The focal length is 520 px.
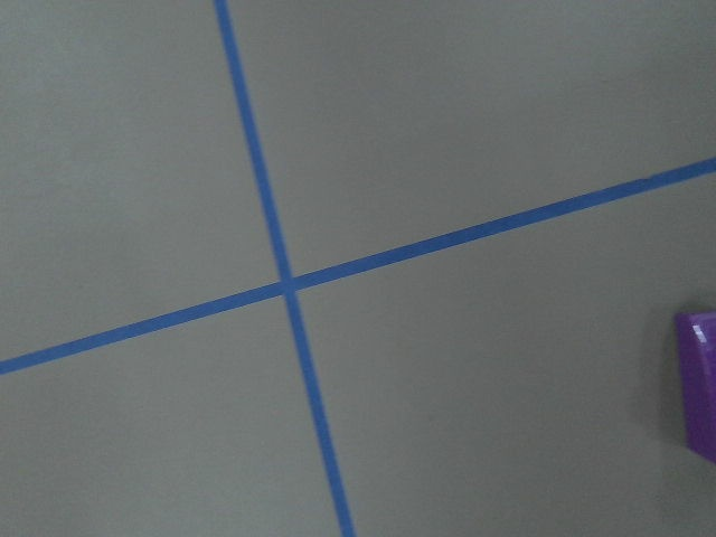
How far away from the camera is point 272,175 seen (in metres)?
0.394

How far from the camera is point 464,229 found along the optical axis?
37.9 centimetres

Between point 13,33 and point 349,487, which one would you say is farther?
point 13,33

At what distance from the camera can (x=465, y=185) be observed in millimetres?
380

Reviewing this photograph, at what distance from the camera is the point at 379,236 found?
38.5 centimetres

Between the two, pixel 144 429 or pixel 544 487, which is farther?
pixel 144 429

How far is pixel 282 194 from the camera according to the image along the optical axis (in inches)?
15.46

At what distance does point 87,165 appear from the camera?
40.8 centimetres

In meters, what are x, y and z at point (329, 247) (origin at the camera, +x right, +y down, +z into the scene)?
(-0.022, -0.018, 0.388)

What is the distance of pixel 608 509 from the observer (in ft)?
1.194

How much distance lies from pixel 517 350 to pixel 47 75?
42.2 cm

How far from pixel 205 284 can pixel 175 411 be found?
0.324ft

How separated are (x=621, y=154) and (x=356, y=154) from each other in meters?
0.190

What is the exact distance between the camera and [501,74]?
1.247 feet

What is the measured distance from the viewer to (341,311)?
386 mm

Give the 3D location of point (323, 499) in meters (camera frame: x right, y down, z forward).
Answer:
(-0.025, 0.167, 0.382)

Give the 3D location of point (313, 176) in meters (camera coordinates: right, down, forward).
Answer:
(-0.034, -0.072, 0.391)

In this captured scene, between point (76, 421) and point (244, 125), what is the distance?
0.861 feet

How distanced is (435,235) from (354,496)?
0.200m

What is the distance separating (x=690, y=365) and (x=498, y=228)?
0.157 m

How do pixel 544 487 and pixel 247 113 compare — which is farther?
pixel 247 113
